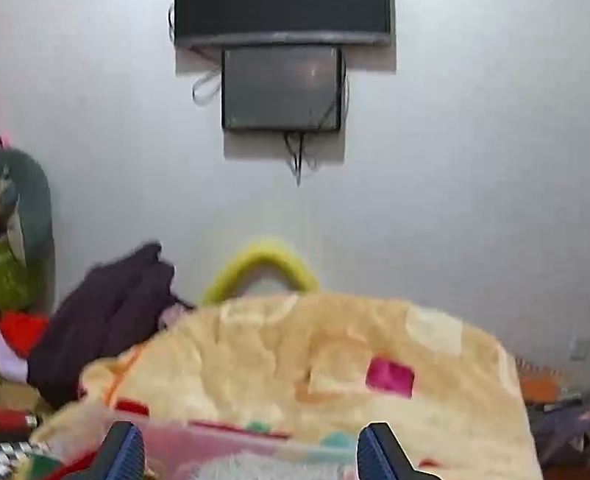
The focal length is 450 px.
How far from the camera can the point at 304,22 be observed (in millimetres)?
1379

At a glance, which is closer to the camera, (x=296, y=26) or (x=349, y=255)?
(x=296, y=26)

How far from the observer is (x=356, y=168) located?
1530mm

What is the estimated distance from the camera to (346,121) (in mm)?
1502

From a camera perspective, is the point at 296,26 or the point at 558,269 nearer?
the point at 296,26

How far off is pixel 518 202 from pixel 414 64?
587mm

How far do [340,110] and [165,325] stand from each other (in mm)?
889

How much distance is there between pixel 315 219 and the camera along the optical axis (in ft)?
5.20

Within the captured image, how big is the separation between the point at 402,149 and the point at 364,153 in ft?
0.42

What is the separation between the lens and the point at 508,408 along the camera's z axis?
688mm

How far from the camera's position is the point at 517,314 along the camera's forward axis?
155.5cm

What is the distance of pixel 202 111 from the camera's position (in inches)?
61.08

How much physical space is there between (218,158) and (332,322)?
934 mm

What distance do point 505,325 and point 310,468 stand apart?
4.739 feet

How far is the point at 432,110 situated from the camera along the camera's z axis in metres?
1.45

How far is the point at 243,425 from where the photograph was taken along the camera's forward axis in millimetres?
644

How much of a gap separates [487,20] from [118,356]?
152.9cm

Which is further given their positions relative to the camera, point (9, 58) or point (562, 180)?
point (9, 58)

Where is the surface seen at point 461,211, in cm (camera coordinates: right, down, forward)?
(57.7, -11.4, 151.0)

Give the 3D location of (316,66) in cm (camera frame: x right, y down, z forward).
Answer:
(7.9, -56.4, 140.3)

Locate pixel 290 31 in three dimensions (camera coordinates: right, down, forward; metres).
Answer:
(0.002, -0.691, 1.390)
